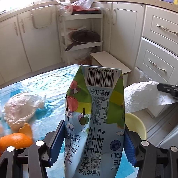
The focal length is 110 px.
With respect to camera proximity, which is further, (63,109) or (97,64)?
(97,64)

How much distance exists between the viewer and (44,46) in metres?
0.95

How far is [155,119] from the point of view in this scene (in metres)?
0.71

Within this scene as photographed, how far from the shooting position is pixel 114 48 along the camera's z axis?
0.86 m

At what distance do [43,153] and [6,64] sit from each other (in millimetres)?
1189

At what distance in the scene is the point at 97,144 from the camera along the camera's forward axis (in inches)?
3.00

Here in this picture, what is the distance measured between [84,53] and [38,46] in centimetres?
46.4

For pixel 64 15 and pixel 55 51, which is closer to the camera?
pixel 64 15

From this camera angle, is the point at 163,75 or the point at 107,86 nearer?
the point at 107,86

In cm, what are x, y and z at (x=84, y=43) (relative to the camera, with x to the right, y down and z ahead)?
(-4.3, -40.7, 88.9)

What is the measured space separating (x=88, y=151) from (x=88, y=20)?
116.1 centimetres

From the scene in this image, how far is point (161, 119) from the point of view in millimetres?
700

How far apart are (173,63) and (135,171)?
518mm

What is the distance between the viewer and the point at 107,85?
92mm

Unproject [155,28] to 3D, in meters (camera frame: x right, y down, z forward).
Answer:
(0.354, -0.336, 0.428)

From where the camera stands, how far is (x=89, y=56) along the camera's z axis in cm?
104.5

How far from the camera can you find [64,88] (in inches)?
13.96
